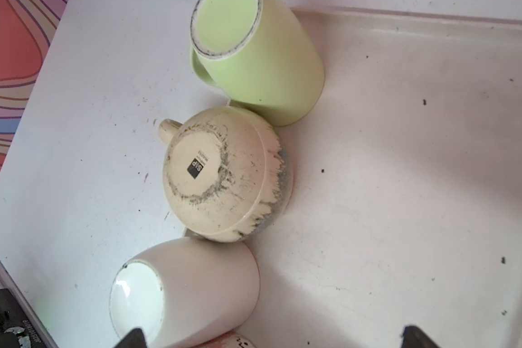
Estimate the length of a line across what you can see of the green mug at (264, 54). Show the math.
Actual span ≈ 11.8 cm
Opposite edges: (195, 6), (320, 93)
Apparent span = √((320 − 195)² + (93 − 6)²) = 152 px
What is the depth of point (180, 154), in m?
0.221
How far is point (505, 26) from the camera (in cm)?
21.5
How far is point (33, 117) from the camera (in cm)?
49.8
